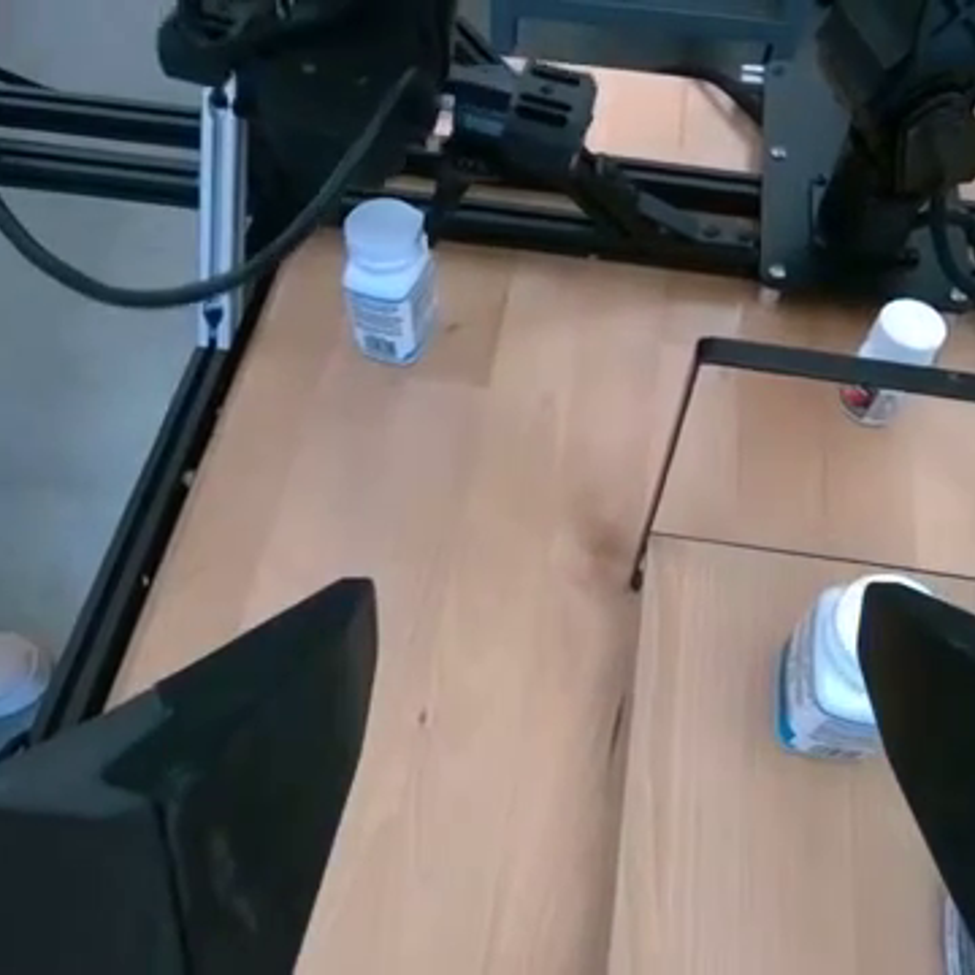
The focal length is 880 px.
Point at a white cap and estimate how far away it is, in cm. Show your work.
Position in the image: (905, 339)
Endpoints: (875, 320), (938, 351)
Span in the image = √((938 − 875)² + (351 − 320)²) = 70 px
Physical span ≈ 3.5 cm
Depth = focal length × physical span / span in the image = 880 × 3.5 / 70 = 44.0 cm
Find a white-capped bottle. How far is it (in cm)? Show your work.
Position in the image: (388, 261)
Endpoints: (388, 199), (388, 361)
Span in the image = 361 − 199 = 162 px
Physical span ≈ 9.1 cm
Depth = focal length × physical span / span in the image = 880 × 9.1 / 162 = 49.4 cm
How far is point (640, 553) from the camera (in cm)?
41.4
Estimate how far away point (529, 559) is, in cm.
44.7
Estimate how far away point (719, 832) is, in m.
0.341
